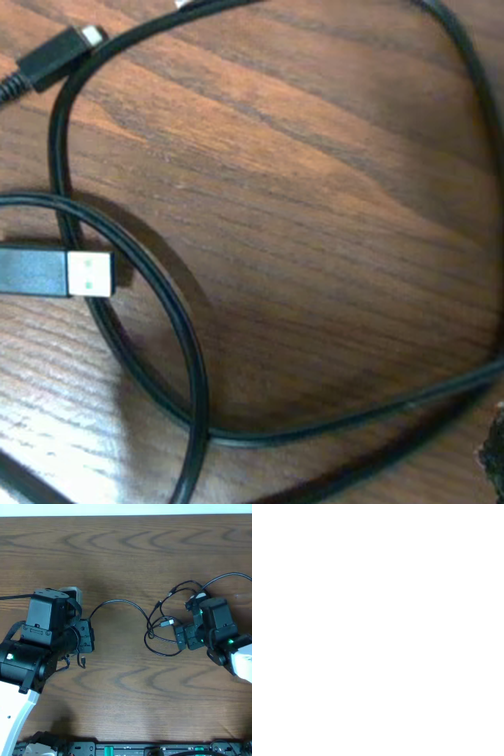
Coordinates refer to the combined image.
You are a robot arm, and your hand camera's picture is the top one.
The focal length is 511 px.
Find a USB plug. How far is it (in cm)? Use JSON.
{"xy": [41, 270], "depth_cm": 13.8}
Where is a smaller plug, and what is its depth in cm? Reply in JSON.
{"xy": [49, 60], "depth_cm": 15.2}
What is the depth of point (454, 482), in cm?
13.4
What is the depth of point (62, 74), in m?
0.155
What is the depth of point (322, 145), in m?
0.151
